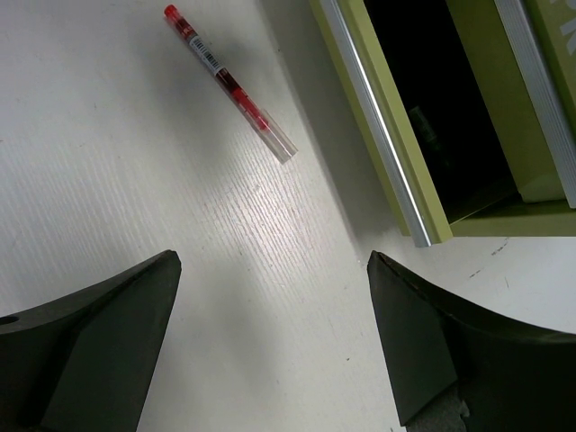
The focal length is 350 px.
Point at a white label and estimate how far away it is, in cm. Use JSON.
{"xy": [196, 44], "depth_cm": 25.7}
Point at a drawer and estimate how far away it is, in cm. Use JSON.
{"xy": [461, 173], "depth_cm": 28.9}
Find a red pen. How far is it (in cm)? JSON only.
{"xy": [258, 119], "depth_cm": 26.8}
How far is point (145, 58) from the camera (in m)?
0.255
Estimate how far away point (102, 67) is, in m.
0.247
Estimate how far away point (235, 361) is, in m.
0.262
